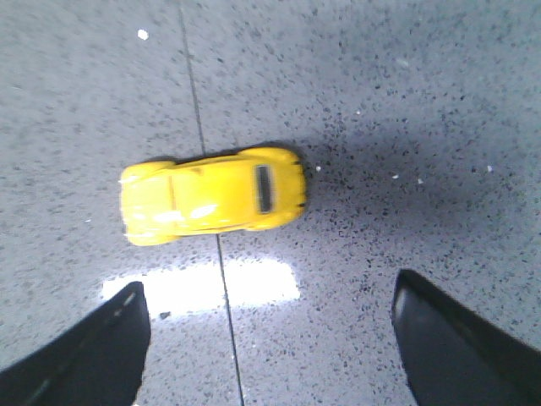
[request] Determine the axial distance between the fingertips and the yellow beetle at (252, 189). Round it.
[reply] Around 4 inches
